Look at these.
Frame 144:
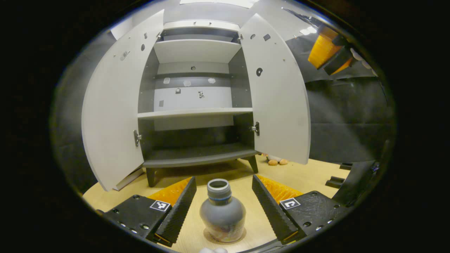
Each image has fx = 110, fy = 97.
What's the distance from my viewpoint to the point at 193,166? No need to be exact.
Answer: 61 centimetres
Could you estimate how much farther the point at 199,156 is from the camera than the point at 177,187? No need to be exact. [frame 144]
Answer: 31 centimetres
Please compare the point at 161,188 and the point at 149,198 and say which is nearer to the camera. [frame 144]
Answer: The point at 149,198
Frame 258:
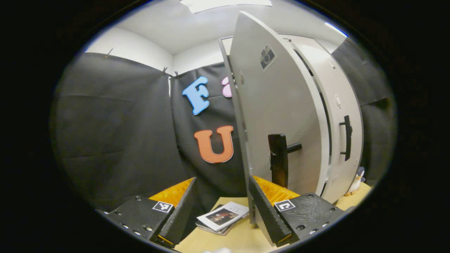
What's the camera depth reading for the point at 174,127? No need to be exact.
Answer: 92 centimetres
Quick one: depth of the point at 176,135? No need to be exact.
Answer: 92 centimetres
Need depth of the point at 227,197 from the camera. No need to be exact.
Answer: 83 centimetres
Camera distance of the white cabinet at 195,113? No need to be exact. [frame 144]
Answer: 38 centimetres
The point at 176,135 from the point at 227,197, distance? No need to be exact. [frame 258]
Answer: 78 centimetres
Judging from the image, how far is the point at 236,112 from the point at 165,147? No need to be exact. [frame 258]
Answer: 70 centimetres
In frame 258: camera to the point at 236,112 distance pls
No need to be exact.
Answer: 33 centimetres
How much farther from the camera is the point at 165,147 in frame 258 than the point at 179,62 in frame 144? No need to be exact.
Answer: 19 centimetres
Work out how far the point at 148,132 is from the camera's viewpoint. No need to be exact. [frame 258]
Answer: 66 centimetres
